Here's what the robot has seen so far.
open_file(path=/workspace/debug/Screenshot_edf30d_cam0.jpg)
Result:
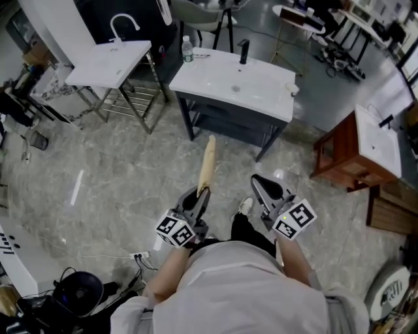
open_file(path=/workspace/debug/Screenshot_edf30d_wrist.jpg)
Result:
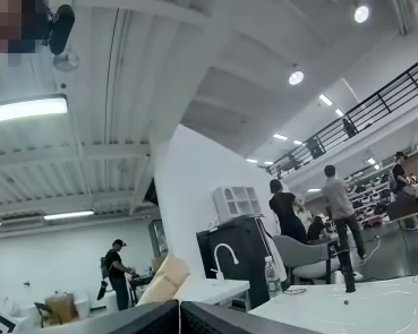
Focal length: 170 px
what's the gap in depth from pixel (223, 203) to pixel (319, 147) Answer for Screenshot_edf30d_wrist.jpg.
8.9 ft.
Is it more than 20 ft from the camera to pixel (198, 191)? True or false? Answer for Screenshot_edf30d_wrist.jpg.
False.
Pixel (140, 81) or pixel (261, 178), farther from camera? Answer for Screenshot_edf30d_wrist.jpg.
Pixel (261, 178).
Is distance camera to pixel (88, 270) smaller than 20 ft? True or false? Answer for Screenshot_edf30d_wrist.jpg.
True.
